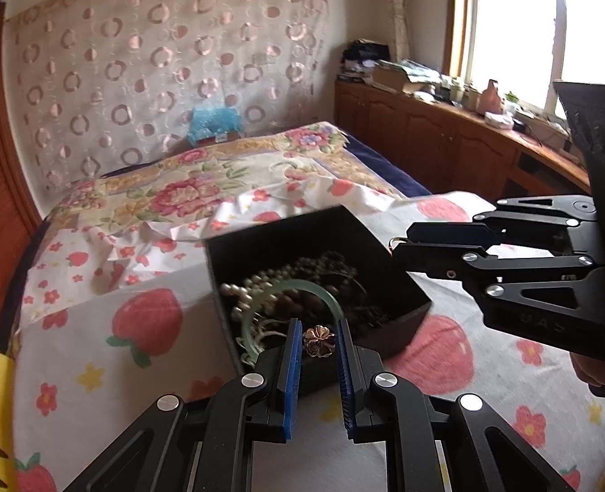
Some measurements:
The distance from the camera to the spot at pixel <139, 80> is 132.8 centimeters.
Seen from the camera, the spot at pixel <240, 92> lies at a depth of 172.7 centimeters.
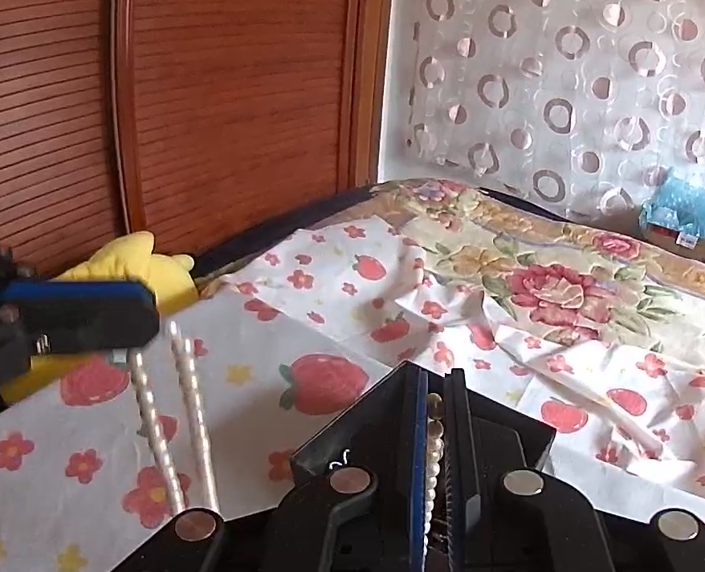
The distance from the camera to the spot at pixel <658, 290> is 106.8 centimeters.
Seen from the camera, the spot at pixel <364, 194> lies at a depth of 143.8 centimeters.
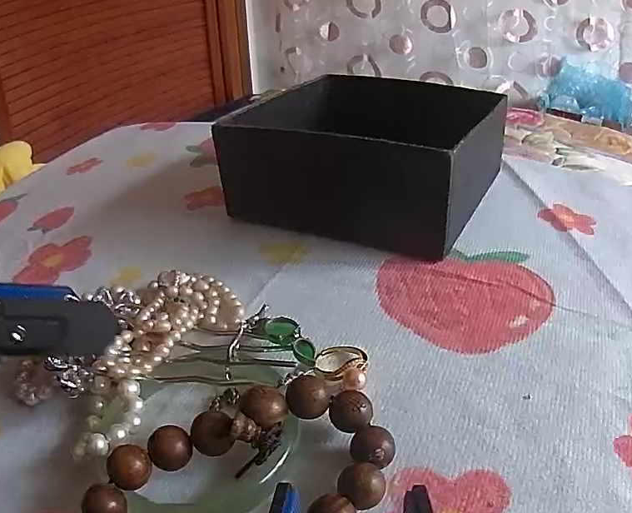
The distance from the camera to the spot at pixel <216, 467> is 14.9 centimeters.
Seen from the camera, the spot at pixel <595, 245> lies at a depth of 24.8 centimeters.
